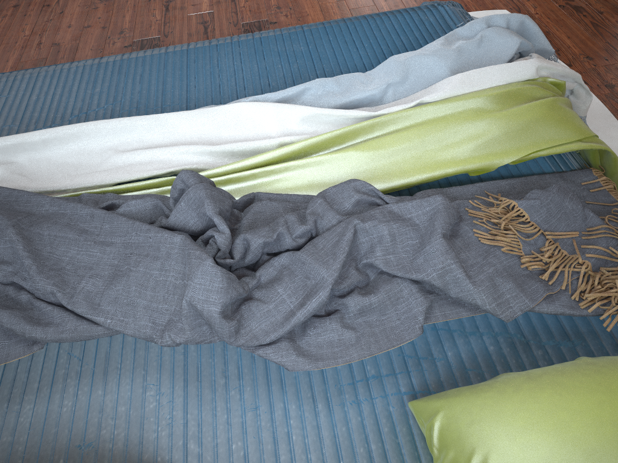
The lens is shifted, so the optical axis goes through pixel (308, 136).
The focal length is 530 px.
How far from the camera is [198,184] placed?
1104mm

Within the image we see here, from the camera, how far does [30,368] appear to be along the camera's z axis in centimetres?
106

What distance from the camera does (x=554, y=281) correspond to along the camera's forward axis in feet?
3.41

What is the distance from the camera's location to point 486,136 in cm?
132

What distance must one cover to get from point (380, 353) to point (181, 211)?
1.61 feet

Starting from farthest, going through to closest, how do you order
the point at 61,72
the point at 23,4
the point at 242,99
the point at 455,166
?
1. the point at 23,4
2. the point at 61,72
3. the point at 242,99
4. the point at 455,166

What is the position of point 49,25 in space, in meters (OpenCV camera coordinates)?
(-1.35, -0.58, 2.75)

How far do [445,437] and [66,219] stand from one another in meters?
0.88

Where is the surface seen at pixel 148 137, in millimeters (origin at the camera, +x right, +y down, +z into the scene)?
(-452, 3, 1487)

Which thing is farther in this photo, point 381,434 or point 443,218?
point 443,218

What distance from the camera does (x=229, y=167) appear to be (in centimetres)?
132

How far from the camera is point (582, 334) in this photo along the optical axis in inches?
40.2

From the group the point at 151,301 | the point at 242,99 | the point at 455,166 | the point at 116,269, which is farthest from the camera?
the point at 242,99

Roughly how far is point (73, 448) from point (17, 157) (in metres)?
0.81

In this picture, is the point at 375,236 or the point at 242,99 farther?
the point at 242,99

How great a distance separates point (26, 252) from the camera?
1074 mm

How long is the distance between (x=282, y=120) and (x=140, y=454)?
833mm

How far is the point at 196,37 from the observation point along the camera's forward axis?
2.54 meters

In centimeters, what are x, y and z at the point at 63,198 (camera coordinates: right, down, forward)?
(-59, 15, 127)

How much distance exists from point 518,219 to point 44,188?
3.76ft

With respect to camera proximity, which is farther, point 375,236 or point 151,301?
point 375,236

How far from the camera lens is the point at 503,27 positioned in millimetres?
1669

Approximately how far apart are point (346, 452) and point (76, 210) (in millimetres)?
750
